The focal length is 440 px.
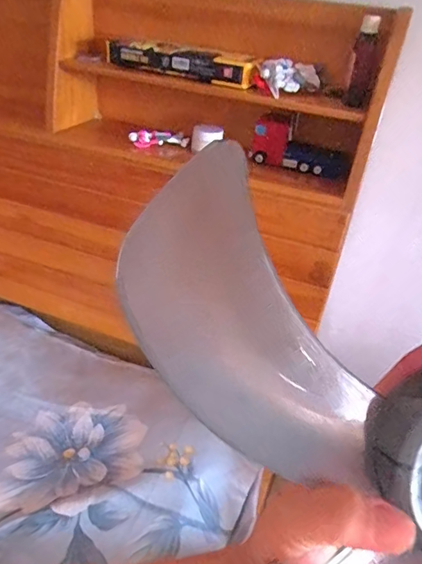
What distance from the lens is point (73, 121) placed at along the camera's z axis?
0.836 metres

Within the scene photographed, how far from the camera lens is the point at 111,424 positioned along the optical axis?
711 mm

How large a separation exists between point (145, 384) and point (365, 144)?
52.9cm

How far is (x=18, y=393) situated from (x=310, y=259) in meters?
0.532

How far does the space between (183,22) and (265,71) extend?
0.291m

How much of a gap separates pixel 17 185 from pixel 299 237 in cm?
52.1

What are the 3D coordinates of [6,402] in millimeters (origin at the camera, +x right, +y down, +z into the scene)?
(-340, 200, 729)

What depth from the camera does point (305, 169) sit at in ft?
2.327

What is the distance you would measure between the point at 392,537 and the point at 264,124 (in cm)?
62.8

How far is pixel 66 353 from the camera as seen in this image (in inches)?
33.48

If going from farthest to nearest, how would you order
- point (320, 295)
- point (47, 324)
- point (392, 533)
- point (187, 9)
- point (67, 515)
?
point (47, 324)
point (187, 9)
point (320, 295)
point (67, 515)
point (392, 533)

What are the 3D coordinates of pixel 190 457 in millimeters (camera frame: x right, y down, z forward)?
(-31, 263, 660)

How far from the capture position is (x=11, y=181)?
805mm

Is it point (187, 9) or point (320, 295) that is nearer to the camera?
point (320, 295)

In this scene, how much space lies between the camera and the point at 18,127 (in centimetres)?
78.7

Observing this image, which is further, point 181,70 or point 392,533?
point 181,70

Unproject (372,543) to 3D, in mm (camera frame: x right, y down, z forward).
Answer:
(62, 99, 167)

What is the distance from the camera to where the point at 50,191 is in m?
0.792

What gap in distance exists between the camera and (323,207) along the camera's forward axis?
64.4cm

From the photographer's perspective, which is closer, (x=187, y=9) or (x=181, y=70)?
(x=181, y=70)

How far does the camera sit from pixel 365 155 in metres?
0.613

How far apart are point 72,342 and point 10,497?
35.2 cm

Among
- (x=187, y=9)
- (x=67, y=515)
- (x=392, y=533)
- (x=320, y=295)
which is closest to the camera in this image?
(x=392, y=533)
